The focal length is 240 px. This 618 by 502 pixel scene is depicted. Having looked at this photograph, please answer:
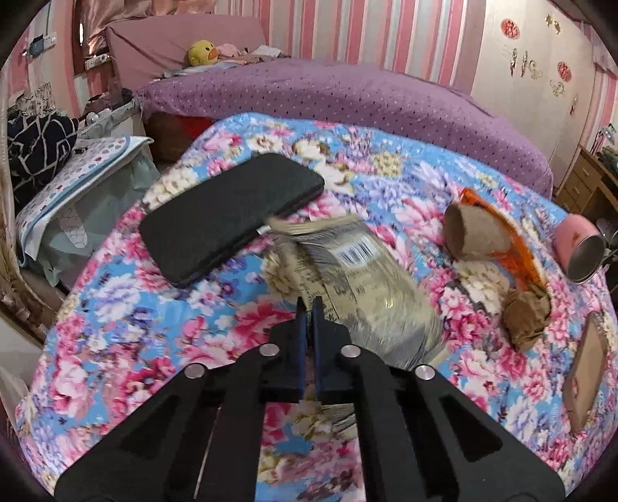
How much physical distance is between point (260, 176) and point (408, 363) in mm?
181

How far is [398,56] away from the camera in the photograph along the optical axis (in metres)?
1.831

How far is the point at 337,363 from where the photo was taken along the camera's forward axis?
0.075 metres

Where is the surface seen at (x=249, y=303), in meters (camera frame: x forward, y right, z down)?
(0.138, -0.035, 0.034)

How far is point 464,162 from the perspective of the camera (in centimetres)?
26.9

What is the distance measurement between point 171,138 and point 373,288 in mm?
1264

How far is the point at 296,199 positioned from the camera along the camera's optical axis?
188mm

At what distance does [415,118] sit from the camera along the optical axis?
2.257 ft

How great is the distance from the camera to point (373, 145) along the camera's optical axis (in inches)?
10.85

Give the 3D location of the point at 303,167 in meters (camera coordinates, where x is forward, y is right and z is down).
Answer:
(0.215, -0.005, -0.074)

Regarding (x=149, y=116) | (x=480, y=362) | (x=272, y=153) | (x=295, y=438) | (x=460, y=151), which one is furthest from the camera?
(x=149, y=116)

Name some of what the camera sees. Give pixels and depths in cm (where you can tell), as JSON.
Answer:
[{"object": "orange wrapper", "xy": [518, 247]}, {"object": "floral tabletop", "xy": [135, 328], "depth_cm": 11.5}, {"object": "black wallet", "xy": [232, 212], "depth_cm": 16.9}, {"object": "crumpled brown paper wad", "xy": [527, 317]}, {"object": "crinkly snack wrapper", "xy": [371, 286], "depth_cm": 12.0}, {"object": "cardboard roll", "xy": [475, 236], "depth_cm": 15.4}]

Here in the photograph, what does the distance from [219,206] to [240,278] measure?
62mm

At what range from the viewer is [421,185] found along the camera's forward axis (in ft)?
0.755

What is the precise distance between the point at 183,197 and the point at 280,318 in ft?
0.415

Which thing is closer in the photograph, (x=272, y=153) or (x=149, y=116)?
(x=272, y=153)

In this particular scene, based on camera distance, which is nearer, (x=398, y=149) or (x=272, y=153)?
(x=272, y=153)

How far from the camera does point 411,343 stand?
10.8 centimetres
